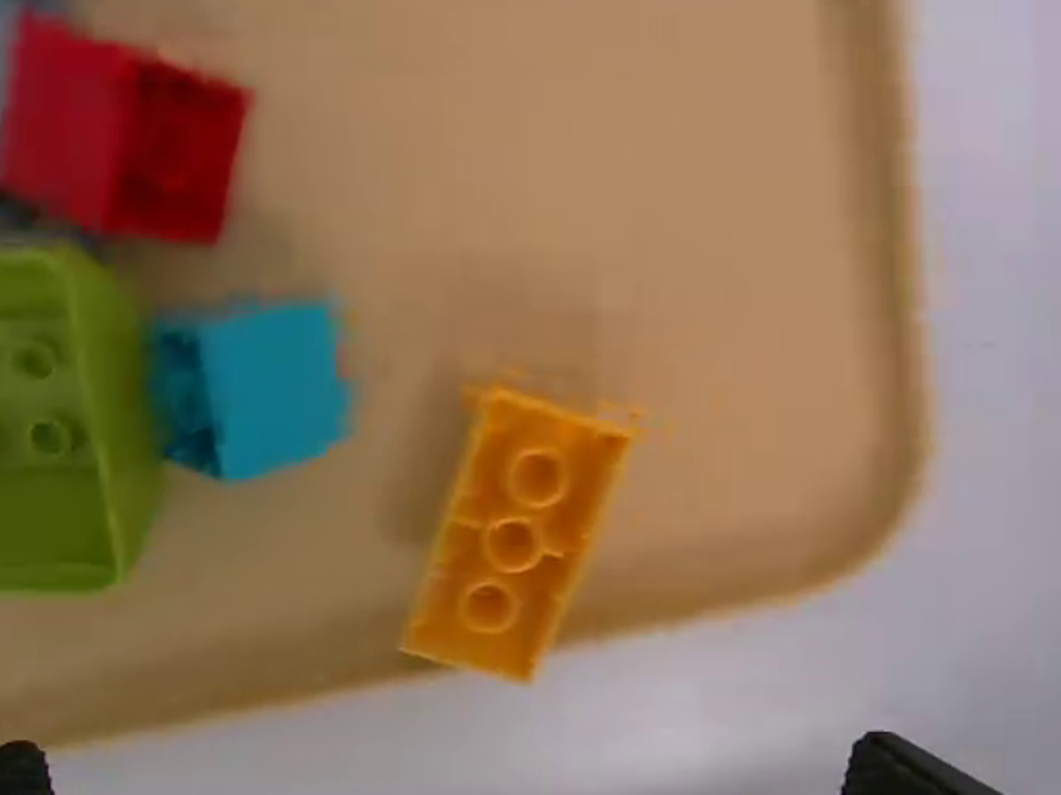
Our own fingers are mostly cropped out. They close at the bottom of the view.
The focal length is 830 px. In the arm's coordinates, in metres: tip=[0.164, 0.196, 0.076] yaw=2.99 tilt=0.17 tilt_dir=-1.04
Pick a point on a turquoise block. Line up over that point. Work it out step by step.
Turquoise block: pixel (258, 389)
Where the gripper would land: (492, 518)
Gap right in the image ≈ -0.047 m
Gap up in the image ≈ 0.028 m
Image right, in the arm's axes = (cos(yaw), sin(yaw)) = (cos(2.99), sin(2.99)) = (-0.989, 0.151)
Image up, in the arm's axes = (-sin(yaw), cos(yaw)) = (-0.151, -0.989)
Move = gap right · image right + gap up · image up = -0.047 · (-0.989, 0.151) + 0.028 · (-0.151, -0.989) = (0.042, -0.035) m
New position = tip + move = (0.164, 0.196) + (0.042, -0.035) = (0.206, 0.161) m
Length of the move = √(0.042² + (-0.035)²) = 0.055 m
Lined up before moving (within 0.02 m)? 0.055 ≥ 0.02, so no
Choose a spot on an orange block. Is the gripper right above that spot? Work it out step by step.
Orange block: pixel (519, 528)
Where the gripper would land: (492, 518)
Gap right in the image ≈ 0.007 m
Gap up in the image ≈ -0.003 m
Image right, in the arm's axes = (cos(yaw), sin(yaw)) = (cos(2.99), sin(2.99)) = (-0.989, 0.151)
Image up, in the arm's axes = (-sin(yaw), cos(yaw)) = (-0.151, -0.989)
Move = gap right · image right + gap up · image up = 0.007 · (-0.989, 0.151) + (-0.003) · (-0.151, -0.989) = (-0.006, 0.004) m
New position = tip + move = (0.164, 0.196) + (-0.006, 0.004) = (0.158, 0.200) m
Length of the move = √((-0.006)² + 0.004²) = 0.007 m
Lined up (within 0.02 m)? 0.007 < 0.02, so yes
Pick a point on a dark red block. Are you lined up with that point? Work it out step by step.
Dark red block: pixel (119, 138)
Where the gripper would land: (492, 518)
Gap right in the image ≈ -0.066 m
Gap up in the image ≈ 0.076 m
Image right, in the arm's axes = (cos(yaw), sin(yaw)) = (cos(2.99), sin(2.99)) = (-0.989, 0.151)
Image up, in the arm's axes = (-sin(yaw), cos(yaw)) = (-0.151, -0.989)
Move = gap right · image right + gap up · image up = -0.066 · (-0.989, 0.151) + 0.076 · (-0.151, -0.989) = (0.054, -0.085) m
New position = tip + move = (0.164, 0.196) + (0.054, -0.085) = (0.218, 0.111) m
Length of the move = √(0.054² + (-0.085)²) = 0.101 m
Lined up (within 0.02 m)? 0.101 ≥ 0.02, so no
